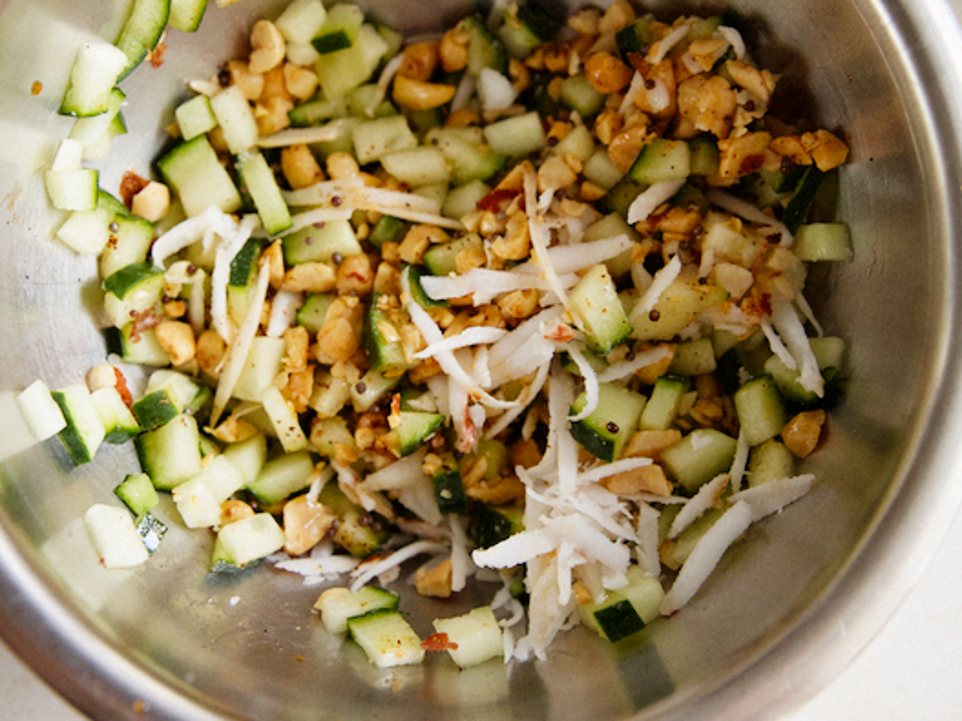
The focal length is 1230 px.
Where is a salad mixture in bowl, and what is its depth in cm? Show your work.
Location: (449, 305)
Endpoints: (62, 240), (844, 349)
Size in the image = sqrt((844 - 62)**2 + (349 - 240)**2) = 790 px
Physical size ~ 13.0 cm
Distance from the camera = focal length * physical size / size in the image = 1230 * 13.0 / 790 = 20.2 cm
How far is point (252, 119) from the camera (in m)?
0.211
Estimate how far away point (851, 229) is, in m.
0.188
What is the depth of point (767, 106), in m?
0.197
